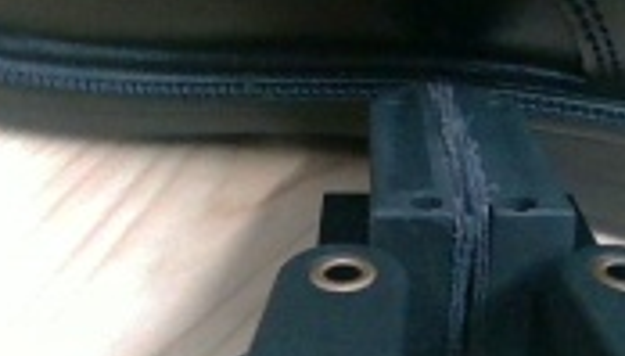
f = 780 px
Q1. Is the point at column 529, row 23 more distant from the camera than 50 millimetres?
A1. yes

Q2. Depth to the point at column 303, row 52, please.
A2. 101 millimetres

Q3. distance from camera to the point at column 346, row 34?
A3. 98 millimetres

Q4. Camera distance of the point at column 5, row 192?
A4. 121 millimetres

Q5. Tell me the distance from the camera to the point at column 188, row 95.
A5. 107 millimetres

Q6. How far is the point at column 80, row 37 from me, looking through this camera?
A6. 108 millimetres

